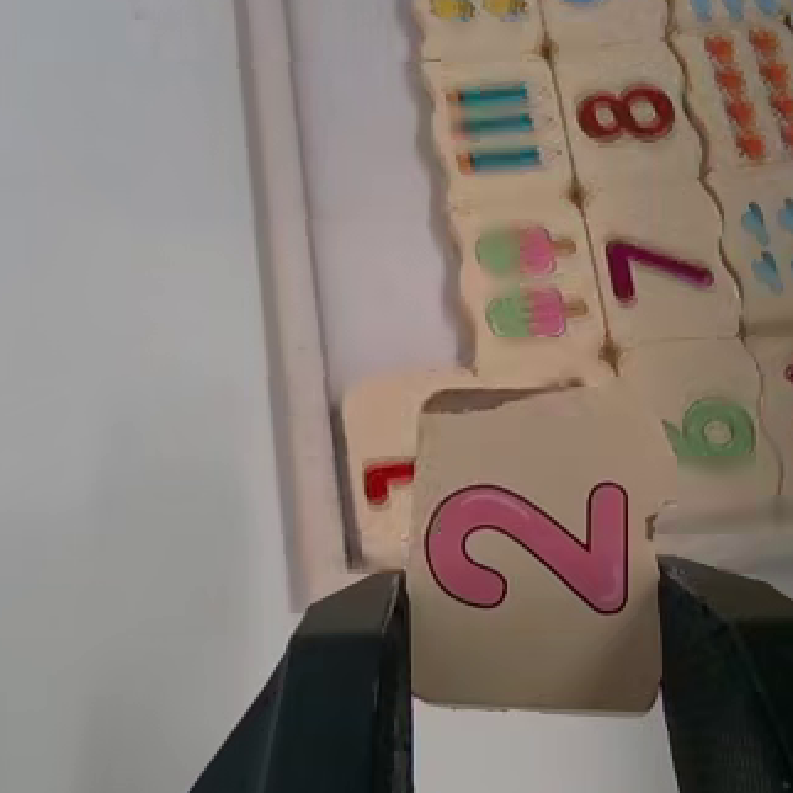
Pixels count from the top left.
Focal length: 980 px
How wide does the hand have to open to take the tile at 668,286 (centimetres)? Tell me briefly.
For the tile at 668,286, the width is 2.6 centimetres.
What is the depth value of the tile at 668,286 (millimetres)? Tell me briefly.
The camera is separated from the tile at 668,286 by 201 millimetres.
